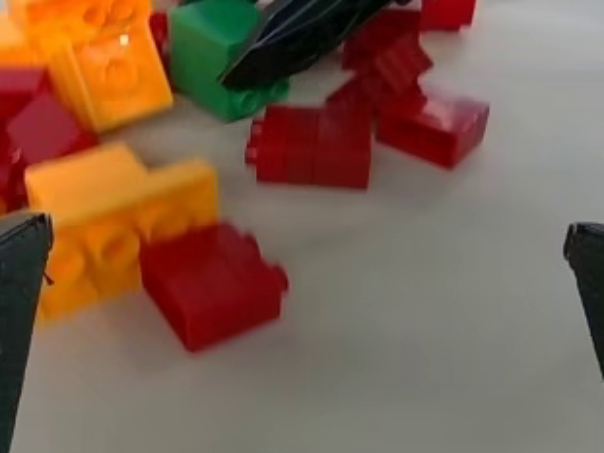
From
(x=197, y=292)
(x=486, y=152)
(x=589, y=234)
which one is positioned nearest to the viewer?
(x=589, y=234)

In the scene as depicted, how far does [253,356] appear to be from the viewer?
21.3 cm

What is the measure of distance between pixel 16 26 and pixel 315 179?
5.01 inches

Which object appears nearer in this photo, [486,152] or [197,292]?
[197,292]

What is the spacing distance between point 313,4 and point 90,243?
0.113m

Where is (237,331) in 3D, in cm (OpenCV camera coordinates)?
(-1.8, 2.9, 21.5)

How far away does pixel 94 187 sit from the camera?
0.703 ft

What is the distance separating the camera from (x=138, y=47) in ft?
0.918

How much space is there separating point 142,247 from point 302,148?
0.236 feet

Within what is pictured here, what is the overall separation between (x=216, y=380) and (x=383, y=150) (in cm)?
12.3

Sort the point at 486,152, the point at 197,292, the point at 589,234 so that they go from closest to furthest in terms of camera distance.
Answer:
the point at 589,234 < the point at 197,292 < the point at 486,152

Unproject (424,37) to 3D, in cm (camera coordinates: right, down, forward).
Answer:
(6.0, -9.3, 37.4)

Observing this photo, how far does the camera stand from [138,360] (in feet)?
0.686

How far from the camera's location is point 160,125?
0.300m

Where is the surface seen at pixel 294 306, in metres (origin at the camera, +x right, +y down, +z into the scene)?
(-0.002, 0.024, 0.229)

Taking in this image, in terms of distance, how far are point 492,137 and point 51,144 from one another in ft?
0.559

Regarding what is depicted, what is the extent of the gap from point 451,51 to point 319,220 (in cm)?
14.6

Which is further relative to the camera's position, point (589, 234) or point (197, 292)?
point (197, 292)

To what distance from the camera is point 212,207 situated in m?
0.225

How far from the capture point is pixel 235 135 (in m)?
0.296

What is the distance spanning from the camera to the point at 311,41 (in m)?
0.266

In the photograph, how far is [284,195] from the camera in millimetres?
270
